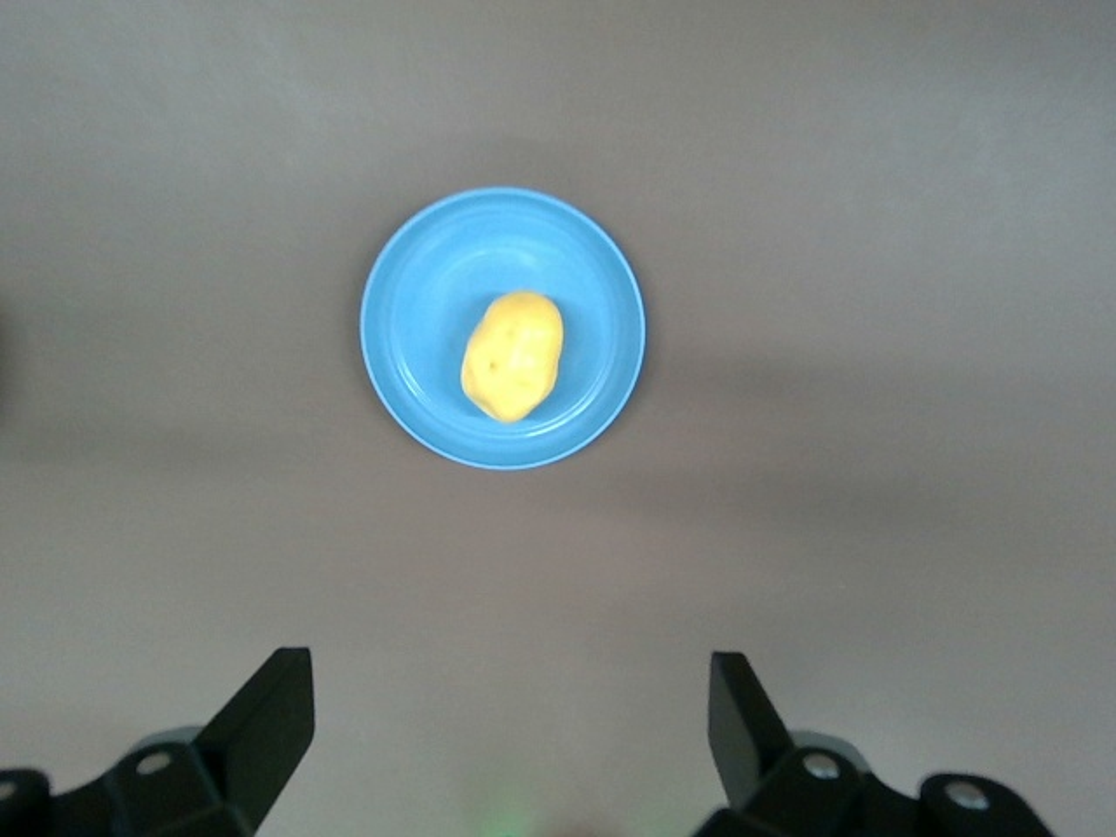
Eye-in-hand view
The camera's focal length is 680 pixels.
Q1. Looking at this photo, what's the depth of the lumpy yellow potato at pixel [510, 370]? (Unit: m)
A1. Roughly 0.450 meters

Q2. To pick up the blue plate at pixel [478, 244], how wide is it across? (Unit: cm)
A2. Roughly 19.9 centimeters

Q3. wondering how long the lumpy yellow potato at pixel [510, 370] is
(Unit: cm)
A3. Roughly 8.9 centimeters

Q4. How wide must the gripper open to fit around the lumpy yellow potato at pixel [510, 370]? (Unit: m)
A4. Roughly 0.064 meters

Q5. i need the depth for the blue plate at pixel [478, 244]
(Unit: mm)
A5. Roughly 469 millimeters

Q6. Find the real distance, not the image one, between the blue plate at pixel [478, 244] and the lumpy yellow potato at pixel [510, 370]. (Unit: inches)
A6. Roughly 3.7 inches

